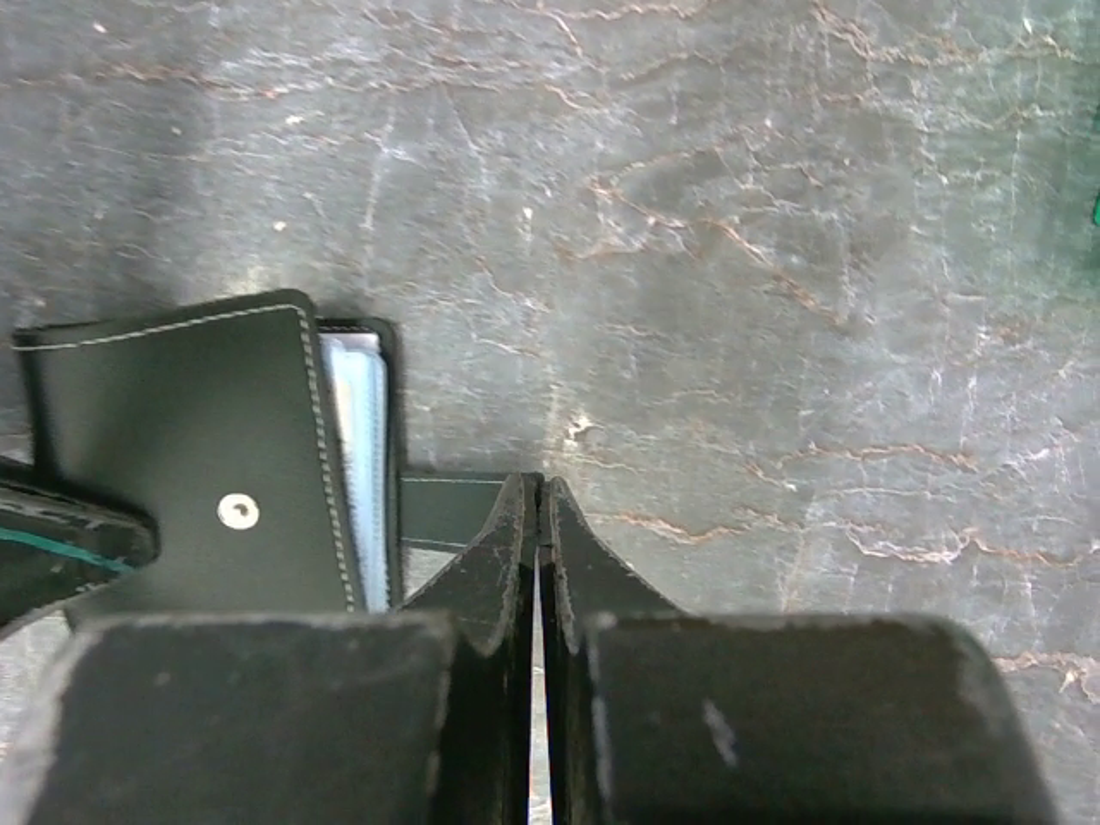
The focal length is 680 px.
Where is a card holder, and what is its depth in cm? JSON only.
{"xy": [193, 413], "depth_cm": 16.5}
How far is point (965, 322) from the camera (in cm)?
20.3
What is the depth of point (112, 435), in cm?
16.5
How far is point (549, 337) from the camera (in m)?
0.19
